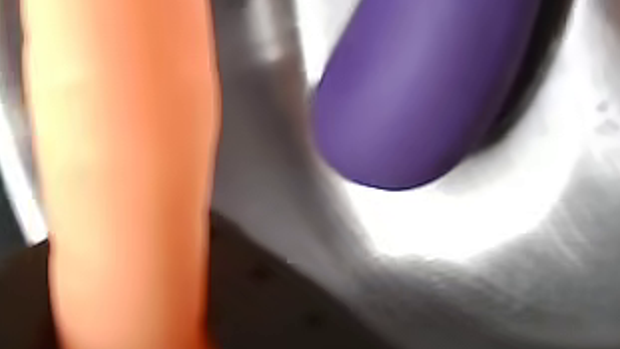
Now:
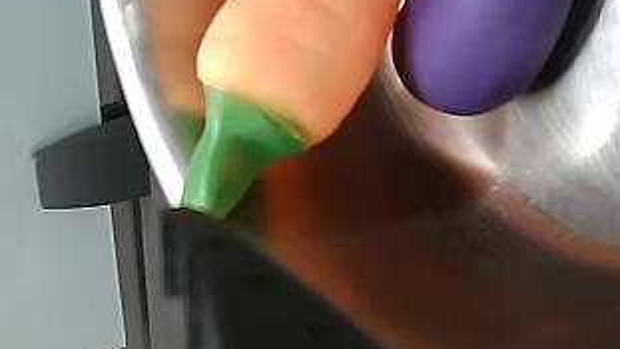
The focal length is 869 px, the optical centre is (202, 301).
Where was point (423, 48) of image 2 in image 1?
[348, 119]
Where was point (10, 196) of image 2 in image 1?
out of view
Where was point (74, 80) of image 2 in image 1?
out of view
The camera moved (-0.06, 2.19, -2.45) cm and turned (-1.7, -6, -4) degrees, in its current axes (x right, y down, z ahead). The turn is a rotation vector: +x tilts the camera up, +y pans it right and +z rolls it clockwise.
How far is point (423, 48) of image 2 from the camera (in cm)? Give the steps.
Match in image 1: (348, 119)
Lens distortion: too large to triangulate
Estimated depth ≈ 22.2 cm
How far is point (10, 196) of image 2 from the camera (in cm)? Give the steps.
Match in image 1: out of view, so can't triangulate
Estimated depth ≈ 51.8 cm
